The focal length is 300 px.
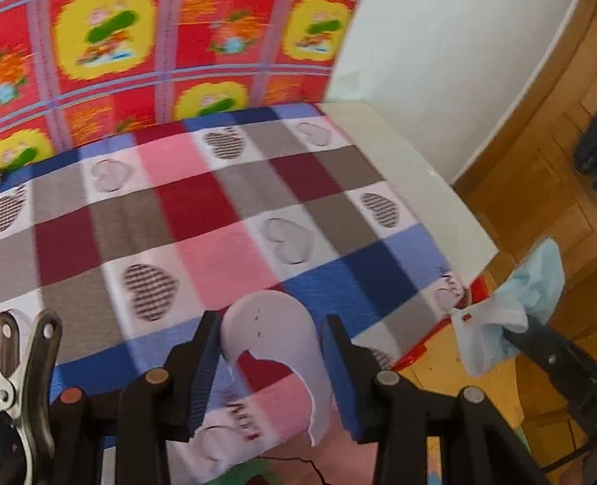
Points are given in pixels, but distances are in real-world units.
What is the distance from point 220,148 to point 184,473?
34.9 centimetres

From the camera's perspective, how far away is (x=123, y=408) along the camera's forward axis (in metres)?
0.056

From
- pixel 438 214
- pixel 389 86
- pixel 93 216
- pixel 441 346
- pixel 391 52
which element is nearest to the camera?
pixel 93 216

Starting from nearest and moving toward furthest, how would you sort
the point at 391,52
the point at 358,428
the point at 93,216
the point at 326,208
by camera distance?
the point at 358,428 < the point at 93,216 < the point at 326,208 < the point at 391,52

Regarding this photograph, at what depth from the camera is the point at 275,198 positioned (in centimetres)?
32.9

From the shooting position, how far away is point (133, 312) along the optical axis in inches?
8.48

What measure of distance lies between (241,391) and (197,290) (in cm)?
9.4

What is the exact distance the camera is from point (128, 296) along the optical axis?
22.2 centimetres

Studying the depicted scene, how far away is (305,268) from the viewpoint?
0.290m

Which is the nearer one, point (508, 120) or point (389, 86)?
point (389, 86)

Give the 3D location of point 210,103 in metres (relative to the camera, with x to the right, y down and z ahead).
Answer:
(-0.123, -0.200, 0.378)

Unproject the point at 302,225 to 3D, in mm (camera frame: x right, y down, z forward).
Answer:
(5, -18, 319)

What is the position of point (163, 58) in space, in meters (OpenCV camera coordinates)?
(-0.156, -0.223, 0.276)

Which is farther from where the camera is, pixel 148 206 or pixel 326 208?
pixel 326 208

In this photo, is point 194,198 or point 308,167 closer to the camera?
point 194,198

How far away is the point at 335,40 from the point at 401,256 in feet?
1.117

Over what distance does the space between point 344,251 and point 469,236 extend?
0.804 ft

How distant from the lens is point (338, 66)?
0.447 meters

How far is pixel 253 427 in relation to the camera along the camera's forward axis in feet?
0.644

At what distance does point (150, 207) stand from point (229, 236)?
90mm

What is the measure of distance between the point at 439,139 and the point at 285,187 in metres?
0.896

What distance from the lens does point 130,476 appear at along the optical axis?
0.038m

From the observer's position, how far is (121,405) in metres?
0.057
